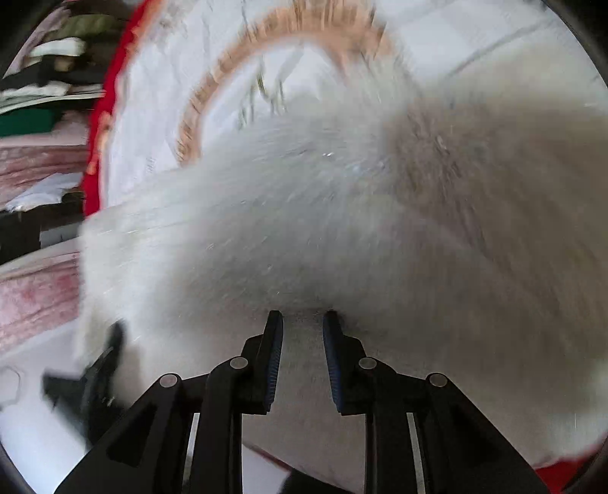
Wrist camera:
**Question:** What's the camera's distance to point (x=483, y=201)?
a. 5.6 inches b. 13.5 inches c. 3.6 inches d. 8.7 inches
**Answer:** c.

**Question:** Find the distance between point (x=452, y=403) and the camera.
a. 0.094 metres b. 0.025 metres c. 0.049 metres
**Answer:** c.

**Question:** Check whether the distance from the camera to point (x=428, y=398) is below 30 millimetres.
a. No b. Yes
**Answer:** a.

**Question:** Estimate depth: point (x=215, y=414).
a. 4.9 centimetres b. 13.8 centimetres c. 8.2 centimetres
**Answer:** a.

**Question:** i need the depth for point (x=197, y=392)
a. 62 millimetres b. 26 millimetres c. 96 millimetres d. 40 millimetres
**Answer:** a.

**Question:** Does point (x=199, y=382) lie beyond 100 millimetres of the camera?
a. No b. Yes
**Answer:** a.

